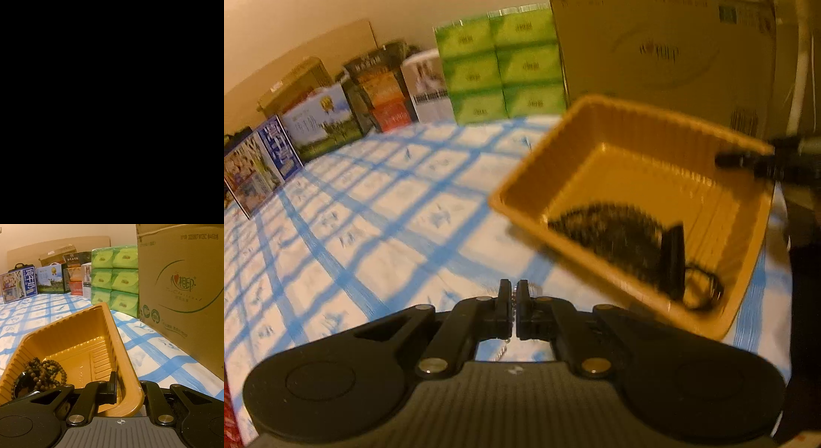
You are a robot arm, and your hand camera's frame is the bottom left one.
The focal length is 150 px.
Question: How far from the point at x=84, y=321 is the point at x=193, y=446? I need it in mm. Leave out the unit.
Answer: 287

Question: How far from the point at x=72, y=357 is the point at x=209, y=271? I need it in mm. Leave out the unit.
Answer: 289

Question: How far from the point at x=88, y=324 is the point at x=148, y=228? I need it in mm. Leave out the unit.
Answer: 292

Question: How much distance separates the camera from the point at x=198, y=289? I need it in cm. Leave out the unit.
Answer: 23.8

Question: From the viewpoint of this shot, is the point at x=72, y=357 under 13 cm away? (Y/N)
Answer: N

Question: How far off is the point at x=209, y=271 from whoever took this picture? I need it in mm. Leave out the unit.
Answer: 200

